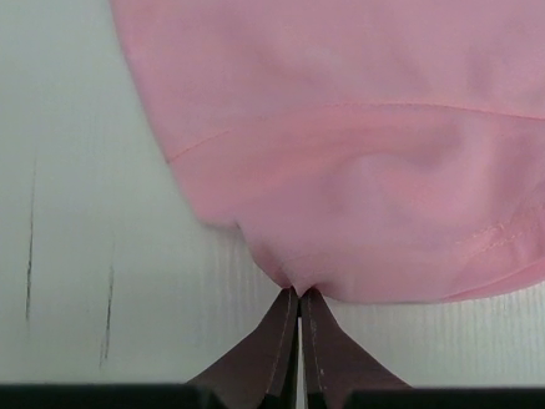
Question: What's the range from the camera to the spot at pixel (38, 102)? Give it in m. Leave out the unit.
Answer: 0.245

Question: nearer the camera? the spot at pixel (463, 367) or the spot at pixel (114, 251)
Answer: spot at pixel (463, 367)

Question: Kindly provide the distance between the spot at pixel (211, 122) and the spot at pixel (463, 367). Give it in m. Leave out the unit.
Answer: 0.149

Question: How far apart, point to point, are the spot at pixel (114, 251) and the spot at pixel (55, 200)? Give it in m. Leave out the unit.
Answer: 0.039

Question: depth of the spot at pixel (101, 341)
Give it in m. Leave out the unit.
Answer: 0.215

